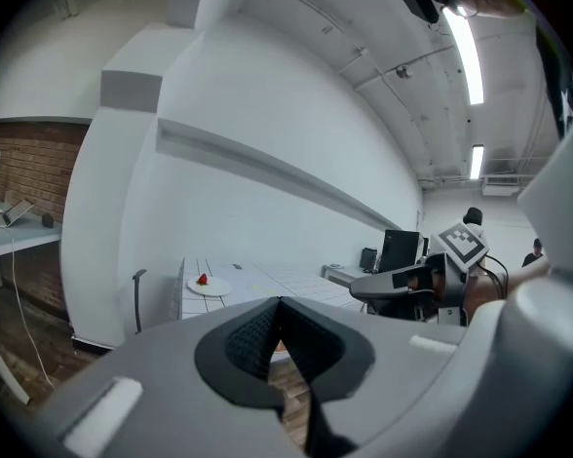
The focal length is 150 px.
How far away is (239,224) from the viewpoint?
0.917 meters

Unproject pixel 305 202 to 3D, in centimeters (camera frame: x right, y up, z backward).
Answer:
(15.7, 22.2, -119.7)

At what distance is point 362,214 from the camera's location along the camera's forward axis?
1.647m

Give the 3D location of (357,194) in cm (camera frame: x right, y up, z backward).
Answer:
(68.4, 33.4, -132.9)

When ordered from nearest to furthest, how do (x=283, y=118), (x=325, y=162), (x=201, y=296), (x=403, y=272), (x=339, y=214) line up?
(x=403, y=272) → (x=201, y=296) → (x=283, y=118) → (x=325, y=162) → (x=339, y=214)

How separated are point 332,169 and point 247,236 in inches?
33.62

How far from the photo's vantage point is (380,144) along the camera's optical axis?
1.604 metres

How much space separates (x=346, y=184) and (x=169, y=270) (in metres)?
1.471

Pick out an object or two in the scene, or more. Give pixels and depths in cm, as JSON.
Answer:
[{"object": "dark monitor", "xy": [398, 248], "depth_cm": 112.1}]

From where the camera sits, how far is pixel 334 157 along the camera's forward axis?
1.131 m

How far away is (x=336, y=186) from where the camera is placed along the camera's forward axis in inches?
45.79

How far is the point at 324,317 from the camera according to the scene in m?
0.077

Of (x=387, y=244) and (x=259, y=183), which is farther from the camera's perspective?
(x=387, y=244)

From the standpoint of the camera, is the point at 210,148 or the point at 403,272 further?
the point at 210,148

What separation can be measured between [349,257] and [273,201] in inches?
42.77

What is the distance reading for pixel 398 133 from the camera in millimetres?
1757

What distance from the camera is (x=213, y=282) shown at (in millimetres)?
509

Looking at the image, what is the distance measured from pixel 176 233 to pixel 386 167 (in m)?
2.370
